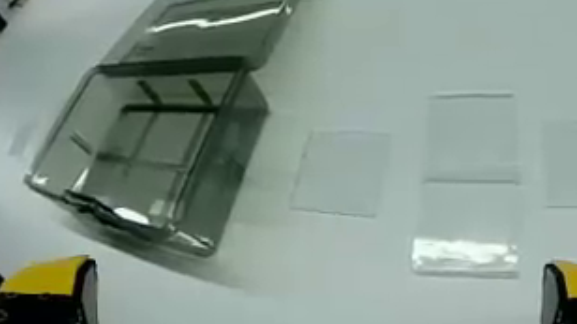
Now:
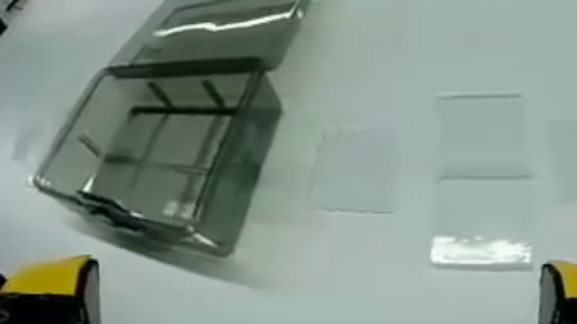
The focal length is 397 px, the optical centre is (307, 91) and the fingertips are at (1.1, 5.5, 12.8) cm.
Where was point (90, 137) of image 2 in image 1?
[81, 136]
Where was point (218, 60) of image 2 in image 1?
[203, 59]
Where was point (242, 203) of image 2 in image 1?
[226, 202]
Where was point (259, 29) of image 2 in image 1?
[247, 25]
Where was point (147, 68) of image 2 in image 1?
[137, 66]
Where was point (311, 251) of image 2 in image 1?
[294, 253]
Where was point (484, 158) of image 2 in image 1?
[473, 159]
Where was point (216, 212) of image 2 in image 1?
[197, 211]
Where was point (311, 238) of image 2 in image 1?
[296, 240]
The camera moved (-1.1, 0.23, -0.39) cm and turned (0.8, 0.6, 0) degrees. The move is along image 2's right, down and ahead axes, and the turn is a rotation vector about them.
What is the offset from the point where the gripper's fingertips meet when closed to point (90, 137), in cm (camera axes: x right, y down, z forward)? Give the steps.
In image 1: (81, 136)
Lens distortion: too large to triangulate
Depth: about 28.8 cm
Right of the camera: about -17.7 cm
Down from the camera: about 3.8 cm
Offset = (right, down, depth) - fingertips = (-17.7, 3.8, 28.8) - (1.1, 5.5, 12.8) = (-18.8, -1.7, 16.0) cm
Between the fingers? no
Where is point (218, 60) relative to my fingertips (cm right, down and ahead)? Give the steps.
In image 1: (203, 59)
Lens distortion: small
Without the rotation = (203, 59) rotated by (-0.8, -0.6, 0) degrees = (199, 64)
Disparity in x = 199 - 218 = -19 px
Pixels from centre = 199 - 307 = -108 px
Depth = (focal length * move right - pixels from centre * move ahead) / disparity = (397 * (-1.1) - (-108) * (-0.39)) / (-19) = (-436.7 - 42.12) / (-19) = -478.82 / (-19) = 25.2 cm
Right of the camera: about -5.8 cm
Down from the camera: about -2.0 cm
Offset = (right, down, depth) - fingertips = (-5.8, -2.0, 25.2) - (1.1, 5.5, 12.8) = (-6.9, -7.5, 12.4) cm
Between the fingers? no
